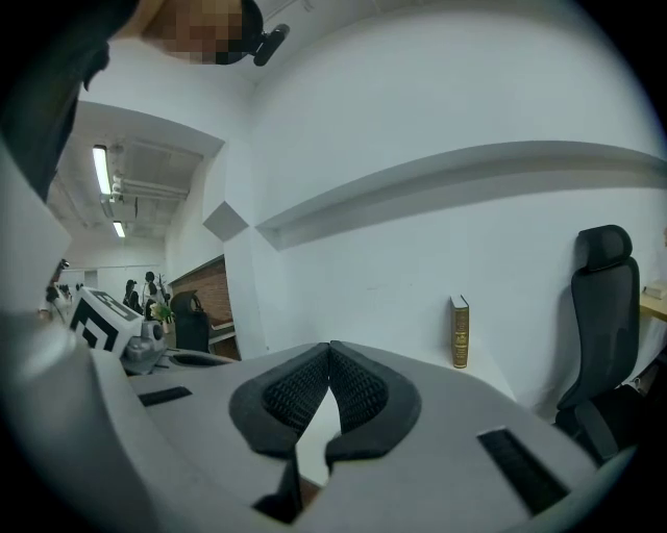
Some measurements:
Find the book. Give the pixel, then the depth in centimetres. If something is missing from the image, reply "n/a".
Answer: (459,332), 39.4 cm
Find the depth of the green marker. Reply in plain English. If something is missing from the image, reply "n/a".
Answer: n/a
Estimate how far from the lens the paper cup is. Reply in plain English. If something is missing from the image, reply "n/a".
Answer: n/a
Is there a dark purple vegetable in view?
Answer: No.
